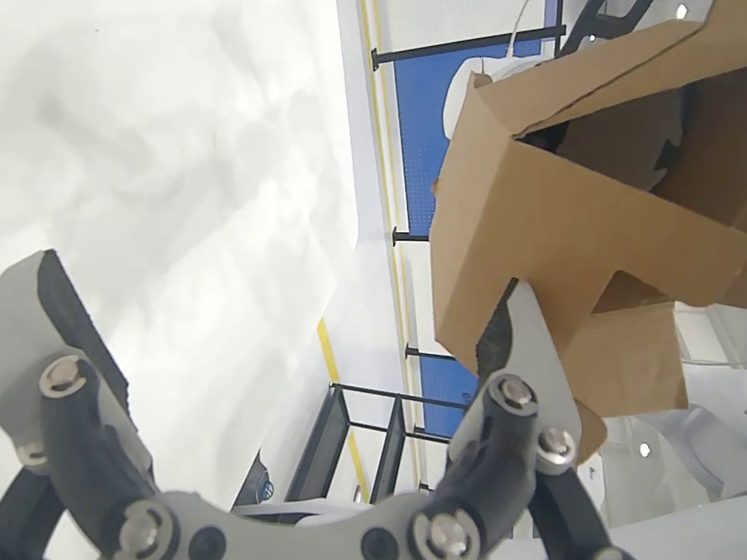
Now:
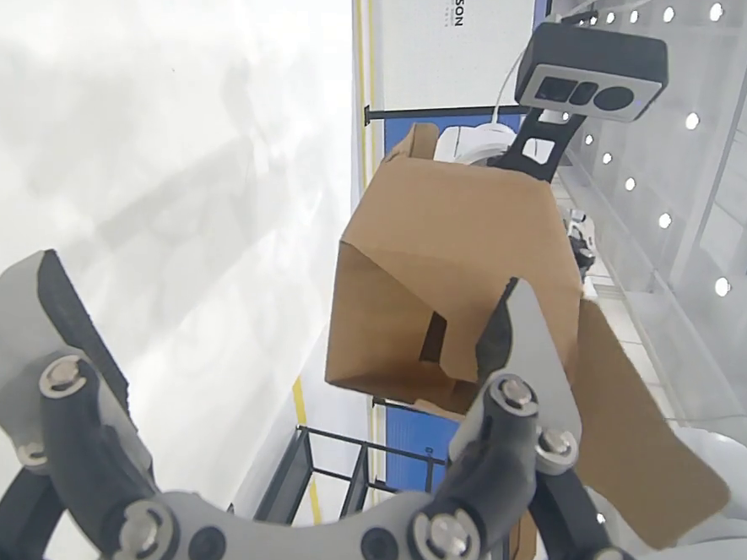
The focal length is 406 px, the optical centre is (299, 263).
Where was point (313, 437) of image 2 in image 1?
[347, 392]
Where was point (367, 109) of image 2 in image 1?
[374, 52]
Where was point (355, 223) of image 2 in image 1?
moved
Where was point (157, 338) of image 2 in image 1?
[128, 330]
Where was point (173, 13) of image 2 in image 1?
out of view
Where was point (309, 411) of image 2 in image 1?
[341, 367]
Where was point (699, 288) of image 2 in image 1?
hidden
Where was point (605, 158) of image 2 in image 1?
hidden
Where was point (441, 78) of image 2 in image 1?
[451, 10]
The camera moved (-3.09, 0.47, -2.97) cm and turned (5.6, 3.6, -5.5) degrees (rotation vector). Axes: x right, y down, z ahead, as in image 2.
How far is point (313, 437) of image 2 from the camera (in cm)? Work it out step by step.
Same point in image 1: (347, 392)
Lens distortion: small
Without the rotation = (347, 392) rotated by (-5.6, -3.6, 5.5) degrees = (308, 439)
Shift in x = 308 − 313 = -5 px, too small to triangulate
Estimated depth ≈ 243.2 cm
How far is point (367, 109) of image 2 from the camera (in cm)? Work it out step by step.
Same point in image 1: (374, 52)
Lens distortion: small
Without the rotation = (374, 52) rotated by (-5.6, -3.6, 5.5) degrees = (362, 108)
Shift in x = 362 − 367 = -5 px, too small to triangulate
Estimated depth ≈ 299.6 cm
